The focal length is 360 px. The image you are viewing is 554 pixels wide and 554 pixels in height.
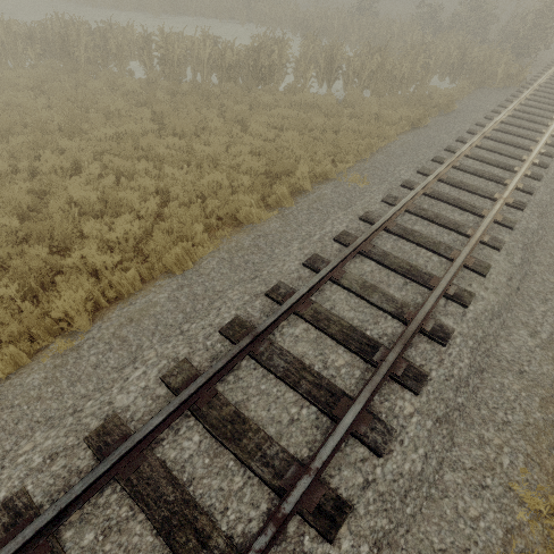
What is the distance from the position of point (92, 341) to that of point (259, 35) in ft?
53.5

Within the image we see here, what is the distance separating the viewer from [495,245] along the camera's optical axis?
7.48m

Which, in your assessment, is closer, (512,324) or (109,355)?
(109,355)

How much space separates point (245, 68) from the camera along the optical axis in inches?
615

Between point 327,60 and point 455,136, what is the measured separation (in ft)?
25.0

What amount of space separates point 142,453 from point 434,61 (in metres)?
21.1

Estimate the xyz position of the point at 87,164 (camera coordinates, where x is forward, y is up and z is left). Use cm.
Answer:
(912, 299, 501)

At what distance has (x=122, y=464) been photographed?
11.9ft

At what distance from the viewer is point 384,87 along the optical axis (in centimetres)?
1618

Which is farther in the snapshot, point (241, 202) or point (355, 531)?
point (241, 202)

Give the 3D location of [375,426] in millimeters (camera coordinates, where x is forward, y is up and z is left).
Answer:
(4364, -1726, -1115)

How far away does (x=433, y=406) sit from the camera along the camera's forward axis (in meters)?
4.74

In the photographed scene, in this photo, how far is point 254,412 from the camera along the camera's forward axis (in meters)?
4.32

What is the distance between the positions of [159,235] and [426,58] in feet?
60.4

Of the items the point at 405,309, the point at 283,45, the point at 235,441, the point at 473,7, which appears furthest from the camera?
the point at 473,7

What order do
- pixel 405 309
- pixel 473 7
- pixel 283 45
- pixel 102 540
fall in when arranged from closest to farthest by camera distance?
1. pixel 102 540
2. pixel 405 309
3. pixel 283 45
4. pixel 473 7

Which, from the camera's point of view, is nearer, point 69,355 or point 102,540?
point 102,540

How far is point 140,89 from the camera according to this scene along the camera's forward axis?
1311cm

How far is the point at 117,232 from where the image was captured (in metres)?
6.60

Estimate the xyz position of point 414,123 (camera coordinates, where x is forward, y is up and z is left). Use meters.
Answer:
(13.36, 5.49, -4.84)

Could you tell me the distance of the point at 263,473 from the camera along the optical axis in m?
3.79

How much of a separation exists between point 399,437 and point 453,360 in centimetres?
157
